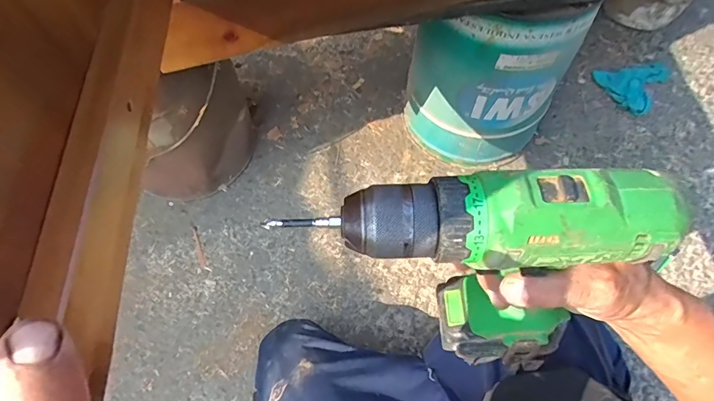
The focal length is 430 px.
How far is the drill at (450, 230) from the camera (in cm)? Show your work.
Edges: (261, 224), (689, 208)
Actual size ≈ 28.5 cm
Size in the image = √((689 − 261)² + (224 − 208)²) = 428 px
Distance from the camera = focal length × actual size / size in the image = 430 × 28.5 / 428 = 28.6 cm
